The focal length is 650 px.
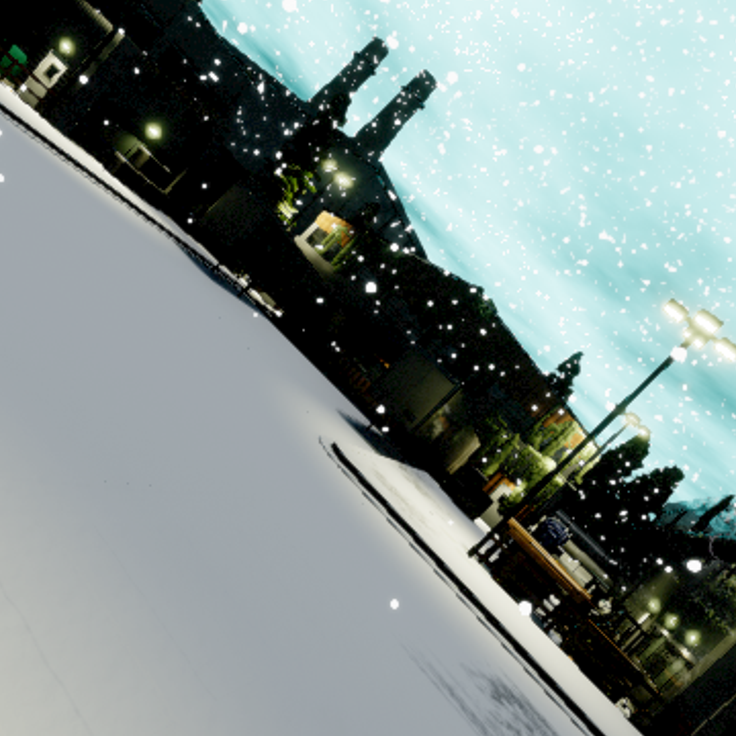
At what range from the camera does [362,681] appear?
761cm

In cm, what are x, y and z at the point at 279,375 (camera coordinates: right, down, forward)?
(-315, 27, 2241)

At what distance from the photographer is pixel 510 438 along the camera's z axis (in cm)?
3983

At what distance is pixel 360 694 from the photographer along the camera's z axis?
7.30 meters

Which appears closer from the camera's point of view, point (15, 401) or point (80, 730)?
point (80, 730)

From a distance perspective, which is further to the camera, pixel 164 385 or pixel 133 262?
pixel 133 262

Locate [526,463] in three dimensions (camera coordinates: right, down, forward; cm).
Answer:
(912, 564, 3931)

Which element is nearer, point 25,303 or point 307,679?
point 307,679

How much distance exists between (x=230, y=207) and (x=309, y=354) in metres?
15.8

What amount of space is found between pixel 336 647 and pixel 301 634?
0.70 metres

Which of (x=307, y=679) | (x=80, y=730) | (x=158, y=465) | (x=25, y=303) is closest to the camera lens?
(x=80, y=730)

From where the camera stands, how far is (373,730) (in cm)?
682

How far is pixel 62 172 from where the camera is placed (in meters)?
21.0

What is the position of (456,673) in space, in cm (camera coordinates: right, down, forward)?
(141, 503, 1080)

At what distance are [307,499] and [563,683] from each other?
849 cm

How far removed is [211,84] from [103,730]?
1767 inches

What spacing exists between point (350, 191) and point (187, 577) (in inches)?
2380

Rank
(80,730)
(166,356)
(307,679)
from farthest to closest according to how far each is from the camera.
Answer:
(166,356)
(307,679)
(80,730)

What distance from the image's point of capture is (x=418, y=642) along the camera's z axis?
34.4 feet

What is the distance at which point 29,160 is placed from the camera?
18153mm

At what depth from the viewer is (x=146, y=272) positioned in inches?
717

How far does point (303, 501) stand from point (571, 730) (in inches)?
305

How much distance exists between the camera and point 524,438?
40.0 meters
